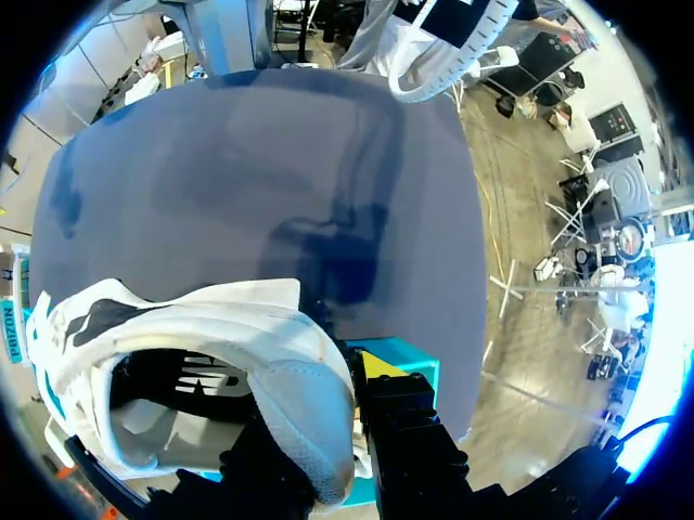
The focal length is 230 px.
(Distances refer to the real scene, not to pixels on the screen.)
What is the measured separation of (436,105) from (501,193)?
4.619ft

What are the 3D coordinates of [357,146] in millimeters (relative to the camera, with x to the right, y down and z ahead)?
(25, -243, 425)

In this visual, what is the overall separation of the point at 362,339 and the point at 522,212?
1.945 metres

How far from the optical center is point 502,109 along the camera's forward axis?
157.0cm

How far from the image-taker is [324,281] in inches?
15.53

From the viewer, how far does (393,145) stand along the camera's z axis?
17.37 inches

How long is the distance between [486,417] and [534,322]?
3.033 feet

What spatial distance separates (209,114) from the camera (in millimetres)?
372

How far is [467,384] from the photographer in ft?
1.431

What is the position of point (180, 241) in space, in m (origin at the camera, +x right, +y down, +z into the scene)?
(-0.310, -0.046, 0.350)

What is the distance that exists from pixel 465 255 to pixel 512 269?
1.412 m

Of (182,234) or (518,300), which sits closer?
(182,234)

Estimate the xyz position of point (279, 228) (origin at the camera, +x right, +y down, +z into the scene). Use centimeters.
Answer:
(-11.5, -6.5, 38.6)

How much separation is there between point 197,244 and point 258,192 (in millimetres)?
149

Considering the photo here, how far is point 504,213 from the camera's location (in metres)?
1.448

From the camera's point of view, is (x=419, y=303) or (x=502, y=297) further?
(x=502, y=297)

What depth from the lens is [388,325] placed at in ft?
1.342

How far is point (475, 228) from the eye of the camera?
465 mm

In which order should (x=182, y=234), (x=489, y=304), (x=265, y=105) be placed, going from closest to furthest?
(x=182, y=234), (x=265, y=105), (x=489, y=304)

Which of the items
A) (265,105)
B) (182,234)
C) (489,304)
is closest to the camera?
(182,234)

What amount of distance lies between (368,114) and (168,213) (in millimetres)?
477

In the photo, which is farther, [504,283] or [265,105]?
[504,283]

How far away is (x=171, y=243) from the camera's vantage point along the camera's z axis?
346 millimetres
